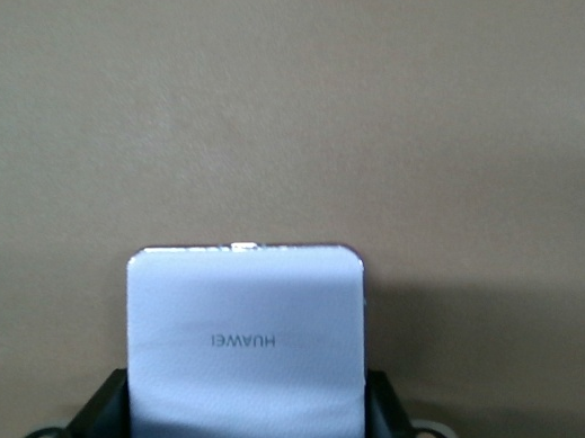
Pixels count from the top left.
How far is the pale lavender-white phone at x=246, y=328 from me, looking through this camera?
4.9 in
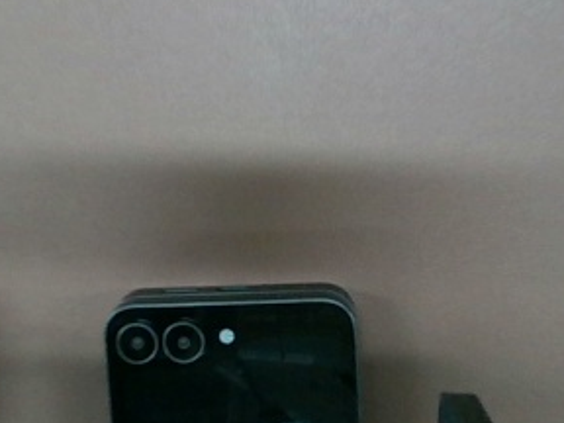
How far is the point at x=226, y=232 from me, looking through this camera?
8.8 in
